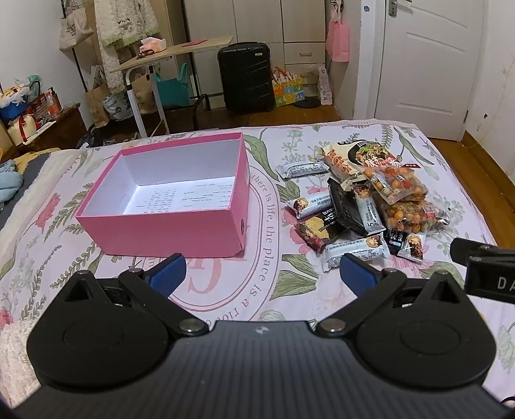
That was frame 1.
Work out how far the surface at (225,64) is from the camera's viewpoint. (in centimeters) 147.8 centimeters.
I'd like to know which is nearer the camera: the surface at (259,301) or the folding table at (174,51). The surface at (259,301).
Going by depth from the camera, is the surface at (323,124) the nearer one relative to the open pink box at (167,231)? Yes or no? No.
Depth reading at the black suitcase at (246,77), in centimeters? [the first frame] 156.6 centimeters.
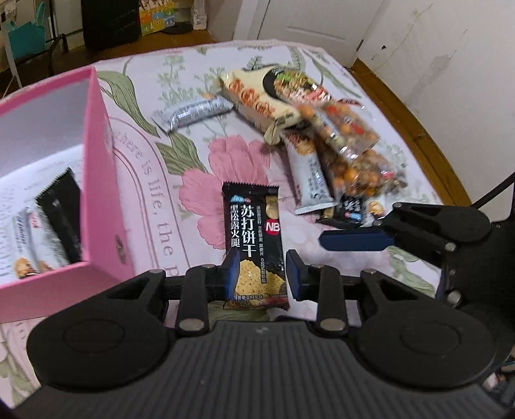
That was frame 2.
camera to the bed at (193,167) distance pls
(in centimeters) 26.1 centimeters.
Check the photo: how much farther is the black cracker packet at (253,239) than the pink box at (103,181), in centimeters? 5.5 centimeters.
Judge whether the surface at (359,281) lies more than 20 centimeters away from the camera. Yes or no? No.
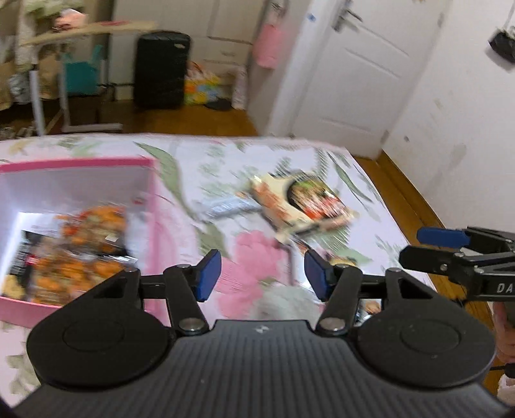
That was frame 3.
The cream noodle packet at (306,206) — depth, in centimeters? 39.5 centimeters.
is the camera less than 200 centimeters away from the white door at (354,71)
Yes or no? Yes.
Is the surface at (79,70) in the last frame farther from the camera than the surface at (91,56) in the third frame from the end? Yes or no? No.
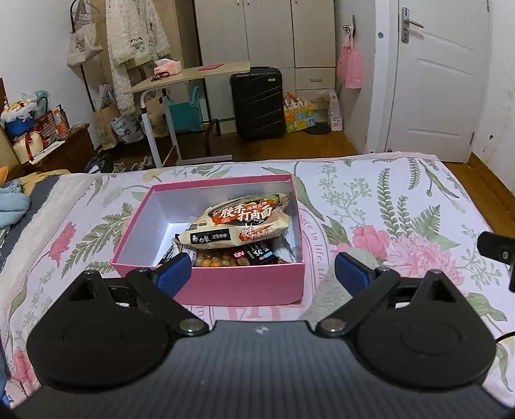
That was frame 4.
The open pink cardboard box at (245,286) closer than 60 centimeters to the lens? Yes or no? Yes.
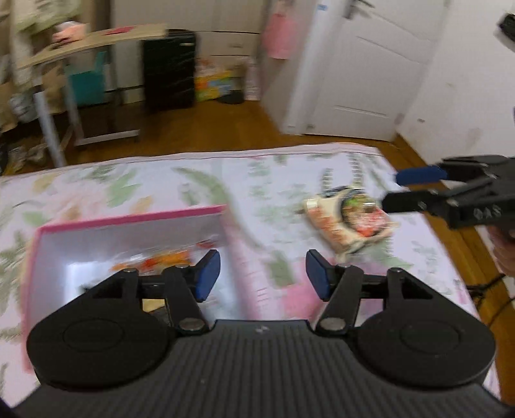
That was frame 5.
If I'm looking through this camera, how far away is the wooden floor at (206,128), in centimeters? 140.2 centimeters.
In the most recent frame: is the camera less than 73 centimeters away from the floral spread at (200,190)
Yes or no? Yes.
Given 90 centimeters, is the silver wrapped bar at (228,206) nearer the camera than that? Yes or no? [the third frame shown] Yes.
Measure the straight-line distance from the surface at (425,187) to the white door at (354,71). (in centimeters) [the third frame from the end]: 94.2 centimeters.
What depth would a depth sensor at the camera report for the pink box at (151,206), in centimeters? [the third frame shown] 24.3 centimeters.
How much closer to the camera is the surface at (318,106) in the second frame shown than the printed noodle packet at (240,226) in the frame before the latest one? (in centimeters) 6.8 centimeters.
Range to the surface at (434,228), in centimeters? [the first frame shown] 35.4 centimeters.
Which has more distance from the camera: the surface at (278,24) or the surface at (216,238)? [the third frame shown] The surface at (278,24).
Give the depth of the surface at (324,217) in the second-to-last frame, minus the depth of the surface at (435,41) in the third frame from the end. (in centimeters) -61.5 centimeters.
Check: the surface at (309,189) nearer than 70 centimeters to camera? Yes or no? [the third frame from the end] Yes.
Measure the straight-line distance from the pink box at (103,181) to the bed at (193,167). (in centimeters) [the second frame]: 11.0 centimeters.
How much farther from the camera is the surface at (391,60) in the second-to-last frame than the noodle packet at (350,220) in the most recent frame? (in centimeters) 65.9 centimeters.
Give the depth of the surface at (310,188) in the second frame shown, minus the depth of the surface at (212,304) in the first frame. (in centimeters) -5.5 centimeters.
